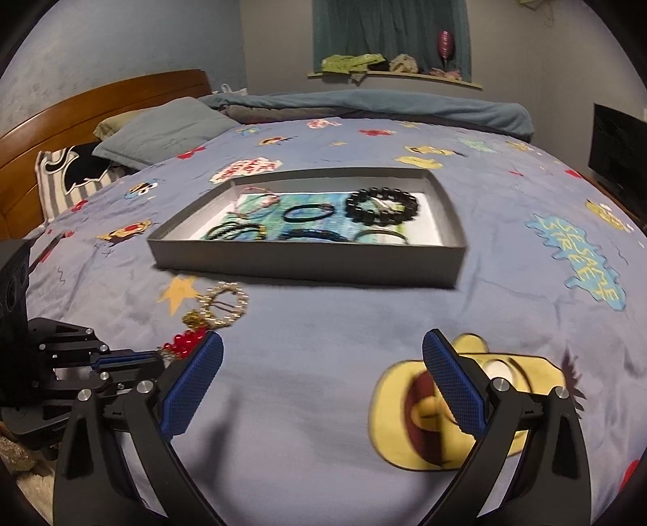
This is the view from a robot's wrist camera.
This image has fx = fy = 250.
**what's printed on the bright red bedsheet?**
The sheet is a pale blue-lavender, not red, and it has cartoon characters and lettering on it.

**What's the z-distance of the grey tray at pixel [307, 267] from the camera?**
roughly 18.0 cm

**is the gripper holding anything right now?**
No, the jaws are open with nothing between them.

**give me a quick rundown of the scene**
A shallow tray with several bracelets and bands sits on a bed with a cartoon-print sheet, and a pearly piece and some red beads lie just outside it. Two black gripper jaws with blue pads are open in the foreground. Pillows, a wooden headboard and a curtained window are further back.

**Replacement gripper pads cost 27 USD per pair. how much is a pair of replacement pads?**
27 USD

